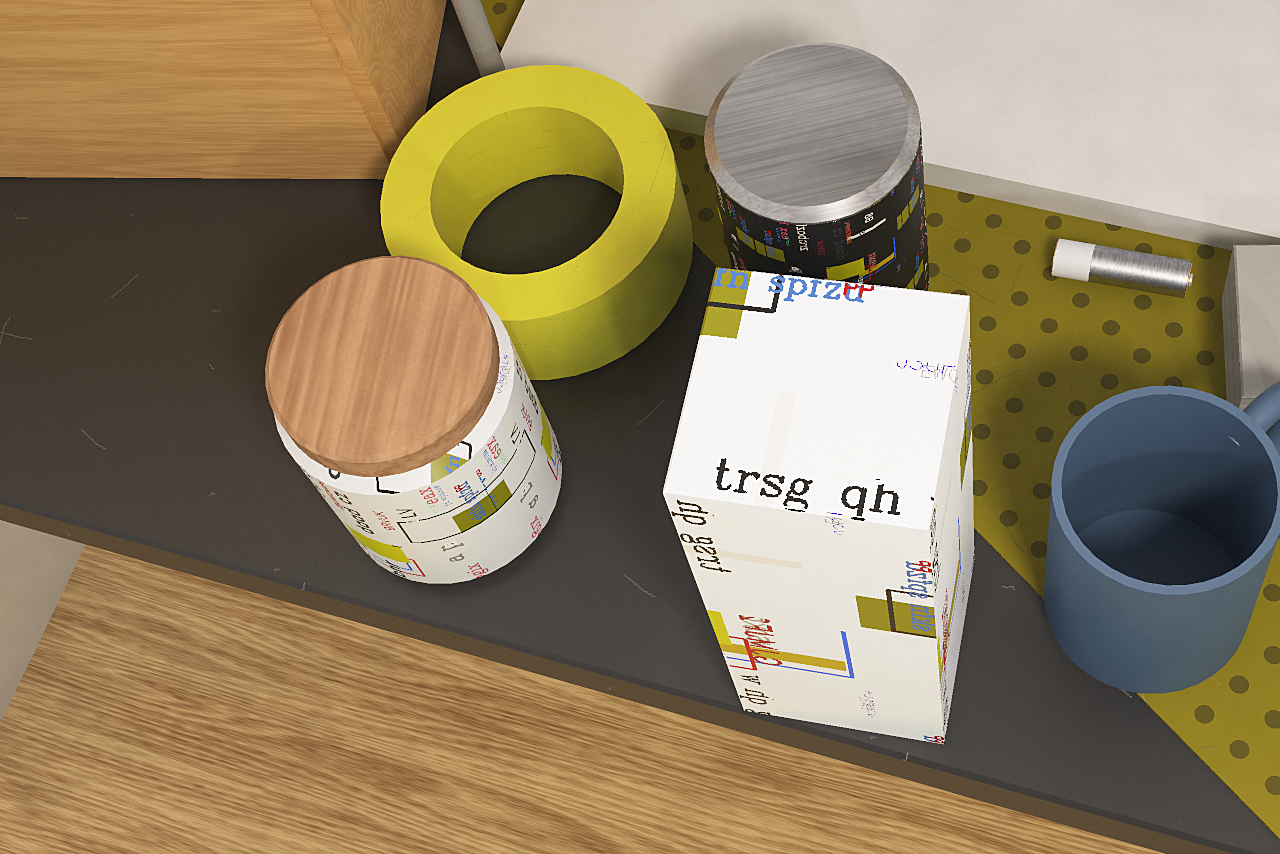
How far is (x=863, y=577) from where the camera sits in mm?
535

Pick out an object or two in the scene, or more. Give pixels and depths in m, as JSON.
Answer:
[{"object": "jar", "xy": [414, 418], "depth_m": 0.630}, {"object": "can", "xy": [821, 168], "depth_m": 0.643}]

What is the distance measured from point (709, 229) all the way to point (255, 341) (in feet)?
0.63

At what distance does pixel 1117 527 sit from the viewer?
68.3 centimetres

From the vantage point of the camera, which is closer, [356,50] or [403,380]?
[403,380]

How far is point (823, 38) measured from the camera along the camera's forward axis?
0.78 meters

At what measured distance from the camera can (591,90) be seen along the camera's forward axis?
75.0 cm

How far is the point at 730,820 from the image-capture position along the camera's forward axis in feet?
4.85

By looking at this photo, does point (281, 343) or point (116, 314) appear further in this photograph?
point (116, 314)

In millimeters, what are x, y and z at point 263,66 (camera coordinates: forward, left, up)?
(742, 146, 139)

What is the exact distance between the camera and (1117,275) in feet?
2.36

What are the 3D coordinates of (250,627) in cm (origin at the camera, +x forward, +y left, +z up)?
(161.6, 32.8, -16.9)

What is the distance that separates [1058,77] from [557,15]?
210 millimetres

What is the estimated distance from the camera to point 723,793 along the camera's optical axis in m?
1.49

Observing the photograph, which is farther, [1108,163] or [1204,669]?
[1108,163]

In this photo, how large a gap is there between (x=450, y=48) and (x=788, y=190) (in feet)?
0.81

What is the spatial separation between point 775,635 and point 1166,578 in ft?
0.53

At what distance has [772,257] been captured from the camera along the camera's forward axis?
66.7cm
